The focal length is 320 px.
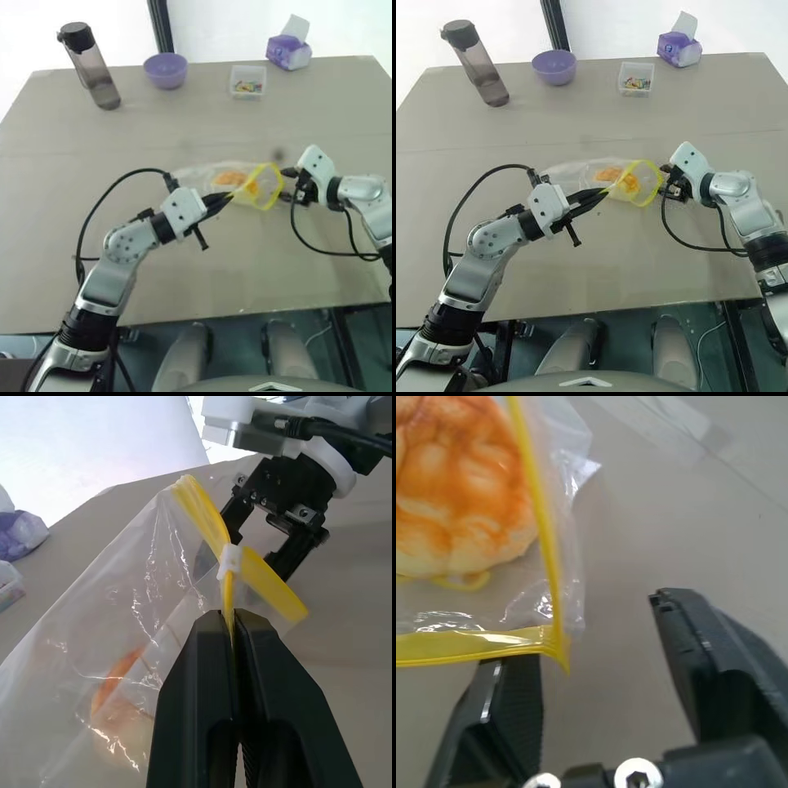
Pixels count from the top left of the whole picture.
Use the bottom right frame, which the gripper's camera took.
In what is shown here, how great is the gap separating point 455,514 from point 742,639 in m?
0.089

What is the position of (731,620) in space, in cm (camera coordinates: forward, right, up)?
(7.2, 3.0, -0.6)

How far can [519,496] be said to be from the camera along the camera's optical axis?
0.361ft

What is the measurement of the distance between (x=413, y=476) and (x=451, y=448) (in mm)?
14

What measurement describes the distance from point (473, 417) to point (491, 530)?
0.035m

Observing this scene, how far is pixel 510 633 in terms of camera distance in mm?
83

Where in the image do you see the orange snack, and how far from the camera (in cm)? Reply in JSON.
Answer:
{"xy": [423, 485], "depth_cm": 9.4}

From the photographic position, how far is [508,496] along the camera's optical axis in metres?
0.108

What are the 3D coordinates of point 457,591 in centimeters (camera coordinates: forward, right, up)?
(12.3, -5.2, 0.0)

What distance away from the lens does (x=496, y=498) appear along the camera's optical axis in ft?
0.345

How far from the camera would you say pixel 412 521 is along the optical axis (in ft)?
0.323

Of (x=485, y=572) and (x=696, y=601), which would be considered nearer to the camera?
(x=696, y=601)

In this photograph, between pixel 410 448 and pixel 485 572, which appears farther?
pixel 485 572

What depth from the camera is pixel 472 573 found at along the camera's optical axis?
12.2 centimetres

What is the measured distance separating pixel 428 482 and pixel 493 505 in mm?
20

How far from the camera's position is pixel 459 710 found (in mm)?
65

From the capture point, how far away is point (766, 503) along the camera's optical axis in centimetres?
18.8
